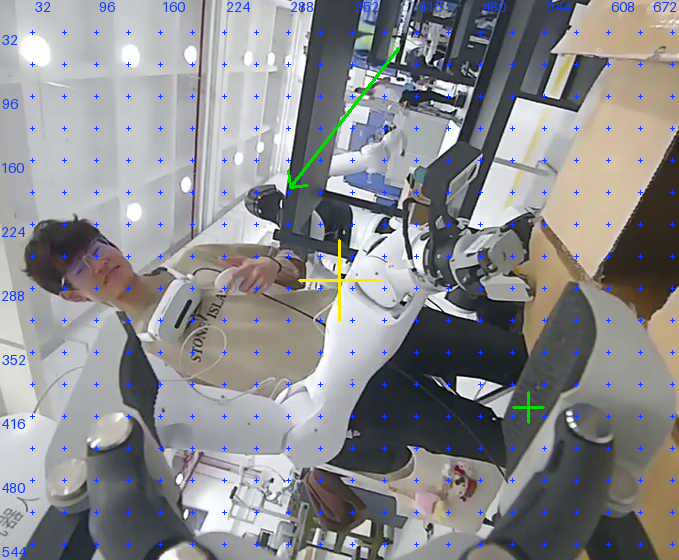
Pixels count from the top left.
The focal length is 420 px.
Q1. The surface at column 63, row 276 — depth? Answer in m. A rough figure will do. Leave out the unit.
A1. 0.98

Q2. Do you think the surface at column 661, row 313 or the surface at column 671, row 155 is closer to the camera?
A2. surface at column 661, row 313

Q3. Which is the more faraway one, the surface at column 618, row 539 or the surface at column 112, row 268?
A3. surface at column 112, row 268

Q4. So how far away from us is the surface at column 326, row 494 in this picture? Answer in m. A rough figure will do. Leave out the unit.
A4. 1.43

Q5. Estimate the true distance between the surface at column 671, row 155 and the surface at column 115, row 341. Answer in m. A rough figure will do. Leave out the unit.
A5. 0.27

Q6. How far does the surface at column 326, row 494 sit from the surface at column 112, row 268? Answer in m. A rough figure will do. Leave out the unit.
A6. 0.98

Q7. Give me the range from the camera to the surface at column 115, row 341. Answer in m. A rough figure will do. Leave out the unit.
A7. 0.10

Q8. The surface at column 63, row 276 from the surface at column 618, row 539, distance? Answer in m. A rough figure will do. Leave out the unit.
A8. 1.14

